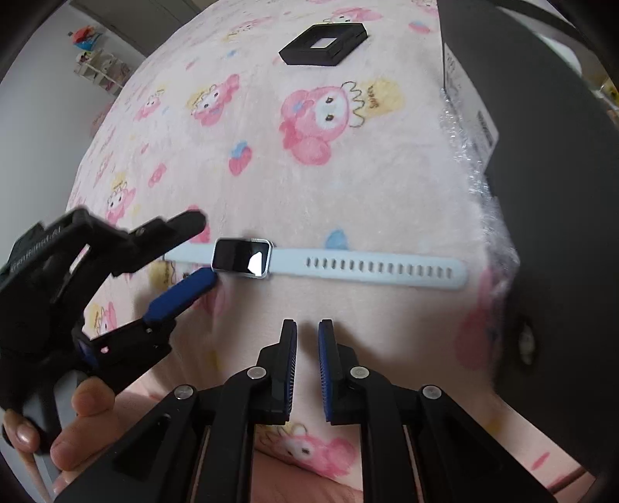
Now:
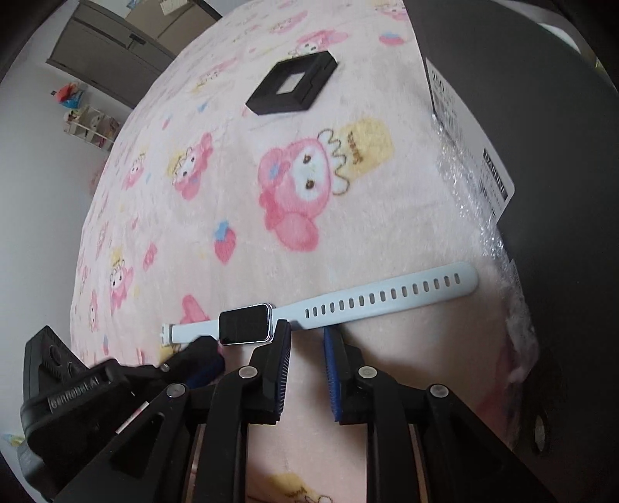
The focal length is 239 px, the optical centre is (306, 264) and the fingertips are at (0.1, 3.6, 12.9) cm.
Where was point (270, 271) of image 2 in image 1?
[280, 180]
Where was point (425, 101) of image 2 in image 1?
[438, 79]
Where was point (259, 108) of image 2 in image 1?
[291, 57]
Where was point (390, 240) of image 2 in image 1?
[393, 162]
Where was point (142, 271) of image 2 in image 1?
[146, 188]
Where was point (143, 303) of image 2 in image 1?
[141, 218]
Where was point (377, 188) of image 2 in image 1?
[387, 126]
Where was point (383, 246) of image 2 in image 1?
[387, 166]
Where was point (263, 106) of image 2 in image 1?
[295, 56]
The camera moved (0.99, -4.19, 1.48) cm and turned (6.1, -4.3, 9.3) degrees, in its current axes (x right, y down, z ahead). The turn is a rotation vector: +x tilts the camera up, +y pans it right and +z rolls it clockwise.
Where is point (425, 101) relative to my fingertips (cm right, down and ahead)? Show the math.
Match in image 1: (438, 79)
Lens distortion: too large to triangulate
Depth ≈ 12.1 cm
Right of the camera ≈ 8.2 cm
Down from the camera ≈ -11.2 cm
From the fingertips = (right, down, depth) − fingertips = (8.2, -11.2, 12.1) − (0.1, 3.6, 12.9) = (8.1, -14.8, -0.8) cm
Would closing now pinch that exact spot? no
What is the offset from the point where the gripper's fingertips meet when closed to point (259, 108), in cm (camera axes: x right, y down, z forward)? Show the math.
Match in image 1: (291, 57)
Lens distortion: too large to triangulate
Depth ≈ 17.9 cm
Right of the camera ≈ -4.2 cm
Down from the camera ≈ -14.0 cm
From the fingertips = (right, down, depth) − fingertips = (-4.2, -14.0, 17.9) − (0.1, 3.6, 12.9) = (-4.3, -17.6, 5.0) cm
Would closing now pinch that exact spot? no
